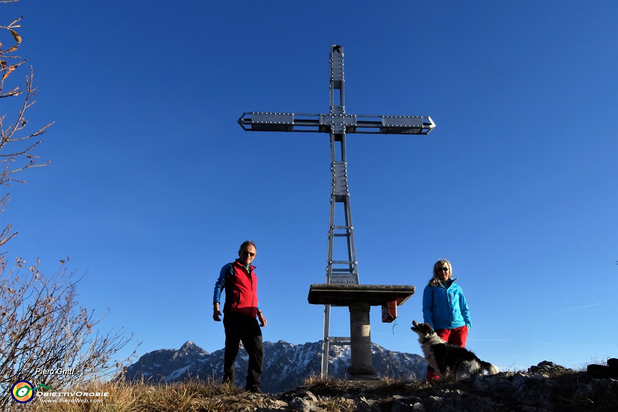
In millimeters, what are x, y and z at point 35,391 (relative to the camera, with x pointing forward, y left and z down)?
(4859, 2770, 1888)

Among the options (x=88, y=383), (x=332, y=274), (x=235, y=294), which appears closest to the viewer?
(x=88, y=383)

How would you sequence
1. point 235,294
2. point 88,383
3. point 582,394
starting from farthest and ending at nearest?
point 235,294 → point 88,383 → point 582,394

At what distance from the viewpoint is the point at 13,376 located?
4746mm

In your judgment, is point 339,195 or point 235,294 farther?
point 339,195

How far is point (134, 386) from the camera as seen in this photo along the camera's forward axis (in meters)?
5.45

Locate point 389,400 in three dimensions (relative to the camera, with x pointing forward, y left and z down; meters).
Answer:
(4.94, -0.83, 2.01)

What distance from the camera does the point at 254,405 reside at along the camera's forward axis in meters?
5.04

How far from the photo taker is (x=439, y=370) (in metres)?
5.70

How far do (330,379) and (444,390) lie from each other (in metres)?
1.93

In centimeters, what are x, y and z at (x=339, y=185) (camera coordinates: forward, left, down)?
(1214, -78, -52)

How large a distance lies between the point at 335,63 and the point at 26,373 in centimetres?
1130

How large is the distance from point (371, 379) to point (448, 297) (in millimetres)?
1926

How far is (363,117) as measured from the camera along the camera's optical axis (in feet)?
43.0

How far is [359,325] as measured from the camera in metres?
7.95

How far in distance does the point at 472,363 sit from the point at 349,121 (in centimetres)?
858

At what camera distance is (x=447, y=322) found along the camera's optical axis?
6316 millimetres

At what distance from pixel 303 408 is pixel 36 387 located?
2739 mm

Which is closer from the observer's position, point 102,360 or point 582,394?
point 582,394

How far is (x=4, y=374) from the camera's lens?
4.67 meters

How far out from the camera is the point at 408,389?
5.45 m

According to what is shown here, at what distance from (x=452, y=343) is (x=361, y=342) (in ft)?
5.93

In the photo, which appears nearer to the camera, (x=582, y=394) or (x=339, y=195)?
(x=582, y=394)
